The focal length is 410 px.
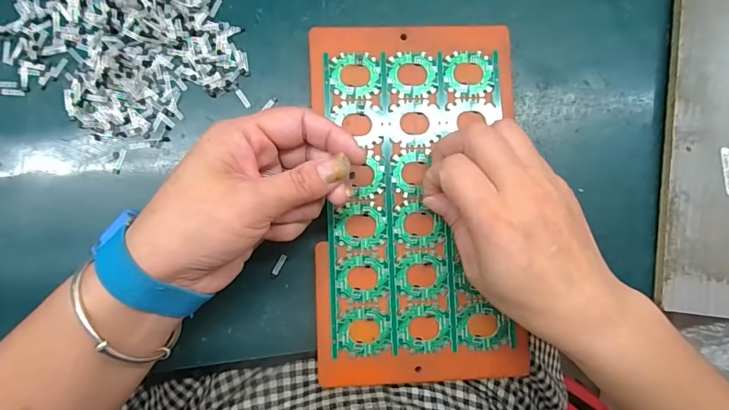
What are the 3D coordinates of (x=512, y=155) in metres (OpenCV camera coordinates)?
(0.083, -0.028, 0.229)

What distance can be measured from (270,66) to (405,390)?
0.873 feet

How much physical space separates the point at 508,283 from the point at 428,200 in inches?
2.73

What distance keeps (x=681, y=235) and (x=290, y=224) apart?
27.0cm

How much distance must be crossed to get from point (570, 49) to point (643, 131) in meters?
0.081

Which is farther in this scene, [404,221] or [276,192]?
[404,221]

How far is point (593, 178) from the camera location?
0.297m

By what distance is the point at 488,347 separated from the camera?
0.884 feet

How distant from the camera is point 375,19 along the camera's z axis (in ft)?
0.978

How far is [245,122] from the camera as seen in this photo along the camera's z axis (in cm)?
21.5

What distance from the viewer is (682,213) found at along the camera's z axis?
0.288 m

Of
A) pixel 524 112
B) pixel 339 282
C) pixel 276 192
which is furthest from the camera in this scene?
pixel 524 112

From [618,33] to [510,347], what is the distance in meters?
0.242

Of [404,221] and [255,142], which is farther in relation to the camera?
[404,221]

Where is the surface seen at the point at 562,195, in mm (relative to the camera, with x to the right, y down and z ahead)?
(108, -5, 225)

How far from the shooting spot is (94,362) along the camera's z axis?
20.6 cm

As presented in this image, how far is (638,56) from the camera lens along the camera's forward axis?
0.304m

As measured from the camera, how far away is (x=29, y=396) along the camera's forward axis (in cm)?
20.2

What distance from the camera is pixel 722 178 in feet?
0.951

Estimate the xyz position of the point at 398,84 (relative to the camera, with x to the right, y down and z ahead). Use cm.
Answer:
(2.3, -8.2, 27.8)

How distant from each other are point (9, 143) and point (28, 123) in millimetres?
18

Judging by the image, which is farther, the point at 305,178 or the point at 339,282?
the point at 339,282

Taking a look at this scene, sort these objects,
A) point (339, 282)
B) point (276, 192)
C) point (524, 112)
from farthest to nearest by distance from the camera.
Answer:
point (524, 112) > point (339, 282) > point (276, 192)
